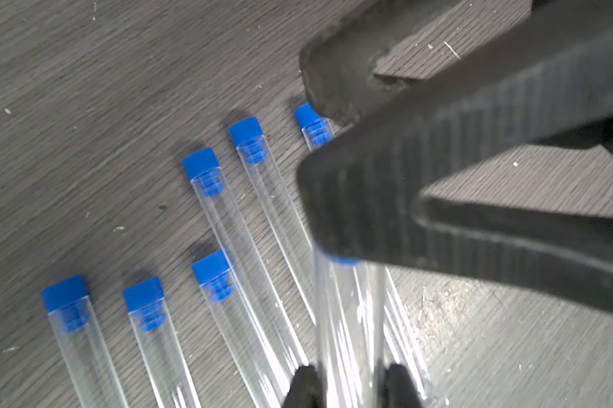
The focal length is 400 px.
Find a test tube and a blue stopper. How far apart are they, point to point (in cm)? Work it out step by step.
Test tube: at (66, 296), depth ≈ 17.8 cm
Blue stopper: at (143, 296), depth ≈ 18.4 cm
Gap in the image plane ≈ 3.2 cm
Depth gap = 18.4 − 17.8 = 0.6 cm
Distance = √(gap in the image plane² + depth gap²) = √(3.2² + 0.6²) = 3.3 cm
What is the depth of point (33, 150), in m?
0.184
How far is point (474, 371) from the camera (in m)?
0.229
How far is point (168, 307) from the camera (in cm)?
19.0
